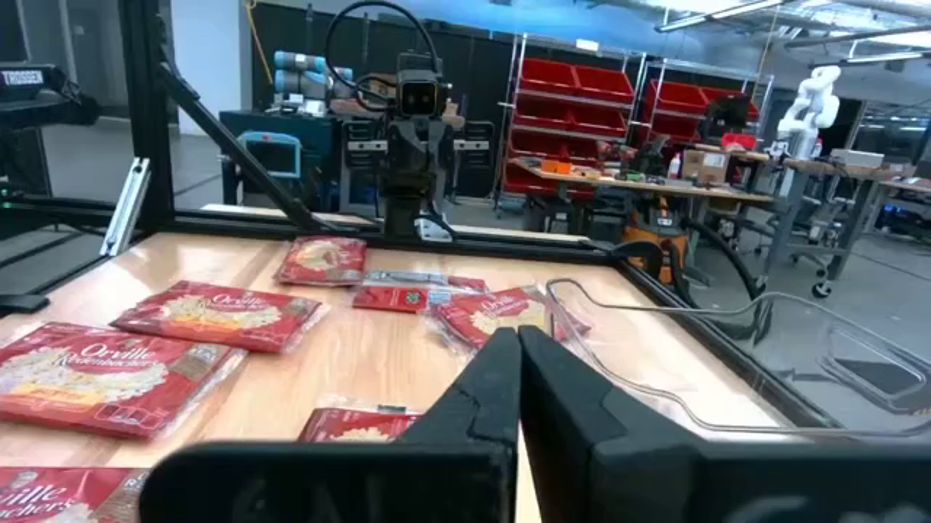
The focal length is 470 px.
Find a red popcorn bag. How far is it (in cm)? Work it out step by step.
Pixel: (253, 320)
Endpoints: (137, 304), (307, 328)
Apparent size = √((307 - 137)² + (328 - 304)²) = 172 px
Physical size ≈ 16.6 cm
Distance = focal length · physical size / apparent size = 470 · 16.6 / 172 = 45.4 cm
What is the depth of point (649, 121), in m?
4.506
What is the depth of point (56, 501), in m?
0.243
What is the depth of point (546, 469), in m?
0.079
